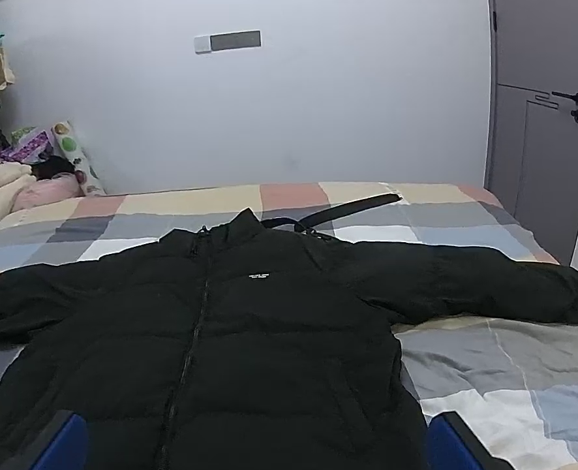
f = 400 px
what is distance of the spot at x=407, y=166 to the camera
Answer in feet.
Estimated at 7.1 ft.
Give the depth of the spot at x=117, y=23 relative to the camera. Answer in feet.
The camera is 6.2 ft from the spot at x=117, y=23.
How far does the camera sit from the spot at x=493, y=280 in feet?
Close to 2.0 ft.
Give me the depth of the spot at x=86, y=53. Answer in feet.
About 6.3 ft from the camera.
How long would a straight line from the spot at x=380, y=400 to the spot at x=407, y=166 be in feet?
approx 6.4 ft
